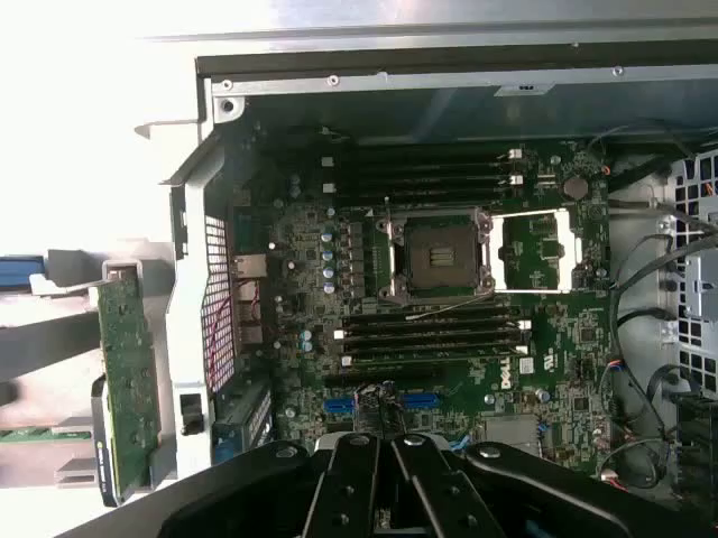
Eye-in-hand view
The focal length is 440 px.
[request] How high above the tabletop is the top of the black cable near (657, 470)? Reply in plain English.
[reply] The top of the black cable near (657, 470) is 29 mm above the tabletop.
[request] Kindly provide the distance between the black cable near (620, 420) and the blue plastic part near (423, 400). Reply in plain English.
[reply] The actual distance between the black cable near (620, 420) and the blue plastic part near (423, 400) is close to 171 mm.
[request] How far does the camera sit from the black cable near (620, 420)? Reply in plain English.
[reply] The distance from the camera to the black cable near (620, 420) is 370 mm.
